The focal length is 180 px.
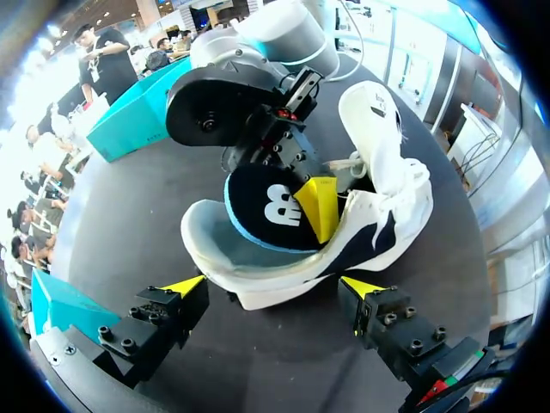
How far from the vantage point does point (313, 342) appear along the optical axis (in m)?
0.156

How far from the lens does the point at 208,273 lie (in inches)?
4.18

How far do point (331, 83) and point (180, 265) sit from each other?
0.563m

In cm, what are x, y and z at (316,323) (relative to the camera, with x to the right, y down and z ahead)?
(4.7, 12.2, 16.7)

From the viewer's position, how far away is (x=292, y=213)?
0.363 ft

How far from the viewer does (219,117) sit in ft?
0.399

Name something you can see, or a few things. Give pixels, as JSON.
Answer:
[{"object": "shoe", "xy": [387, 198]}]

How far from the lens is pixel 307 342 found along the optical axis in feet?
0.514

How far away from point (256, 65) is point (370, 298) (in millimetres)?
226

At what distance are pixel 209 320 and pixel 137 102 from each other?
44.2cm

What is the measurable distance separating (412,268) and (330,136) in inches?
9.97

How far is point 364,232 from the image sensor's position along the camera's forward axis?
12.0 cm

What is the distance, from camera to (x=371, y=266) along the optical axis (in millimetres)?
167

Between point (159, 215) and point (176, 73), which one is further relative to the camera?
point (176, 73)

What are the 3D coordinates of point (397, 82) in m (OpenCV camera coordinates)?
(2.072, -2.148, 1.925)

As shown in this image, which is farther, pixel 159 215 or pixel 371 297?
pixel 159 215

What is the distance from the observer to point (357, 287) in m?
0.087

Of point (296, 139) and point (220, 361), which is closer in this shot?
point (296, 139)
